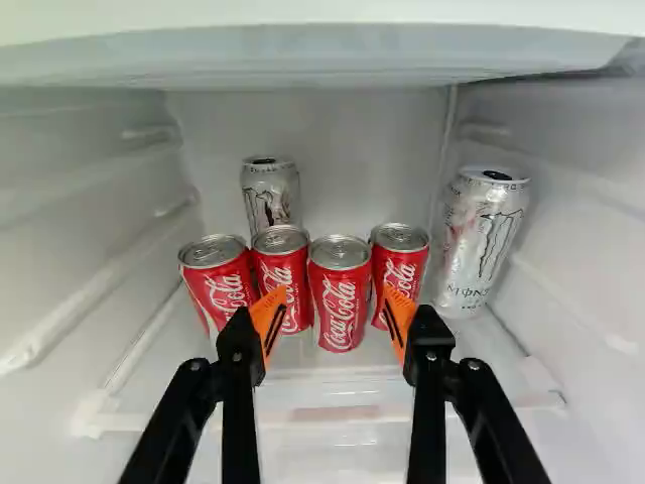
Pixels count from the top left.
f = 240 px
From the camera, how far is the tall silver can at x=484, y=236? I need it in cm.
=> 20.8 centimeters
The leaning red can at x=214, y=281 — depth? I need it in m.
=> 0.189 meters
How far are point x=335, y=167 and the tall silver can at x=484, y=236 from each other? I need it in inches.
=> 8.8 inches
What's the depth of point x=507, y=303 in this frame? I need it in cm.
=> 25.3 centimeters
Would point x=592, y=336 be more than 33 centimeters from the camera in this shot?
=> no
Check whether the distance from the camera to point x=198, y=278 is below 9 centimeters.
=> no
